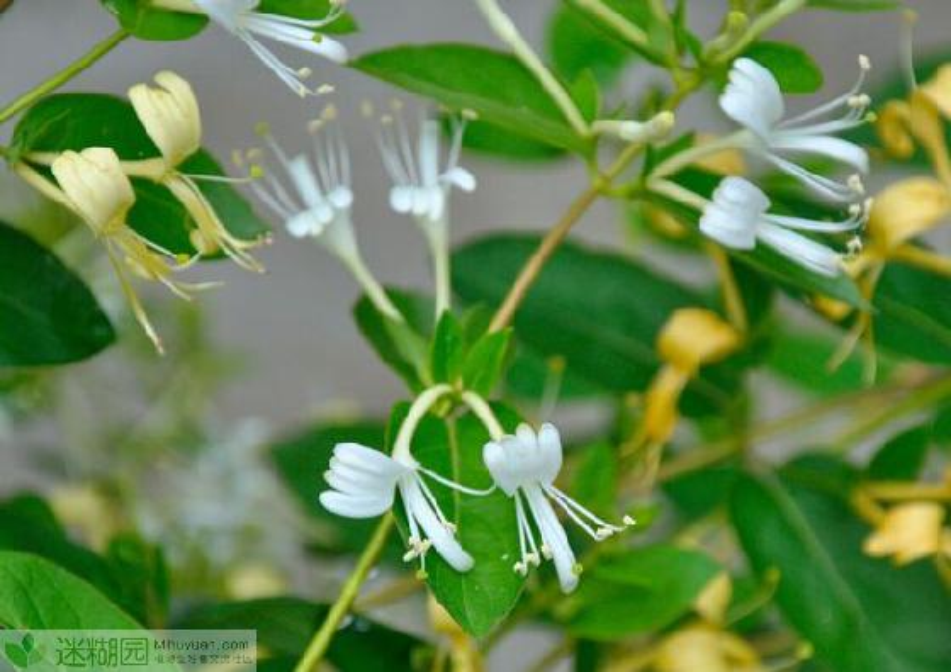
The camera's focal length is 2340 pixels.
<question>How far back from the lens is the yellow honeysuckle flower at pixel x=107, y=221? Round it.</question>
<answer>Approx. 40 cm</answer>
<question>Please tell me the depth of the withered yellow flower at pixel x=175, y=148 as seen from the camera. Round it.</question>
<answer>Approx. 41 cm</answer>
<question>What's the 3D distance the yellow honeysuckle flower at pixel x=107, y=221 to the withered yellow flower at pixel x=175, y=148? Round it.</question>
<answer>Approx. 2 cm</answer>
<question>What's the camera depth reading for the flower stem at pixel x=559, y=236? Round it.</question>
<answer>Approx. 46 cm</answer>
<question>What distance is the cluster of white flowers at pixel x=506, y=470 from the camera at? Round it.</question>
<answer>Approx. 40 cm</answer>
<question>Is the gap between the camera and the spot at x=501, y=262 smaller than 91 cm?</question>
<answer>Yes</answer>
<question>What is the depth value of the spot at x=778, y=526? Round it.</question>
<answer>Approx. 52 cm</answer>
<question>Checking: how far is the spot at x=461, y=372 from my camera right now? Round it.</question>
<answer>Approx. 44 cm</answer>
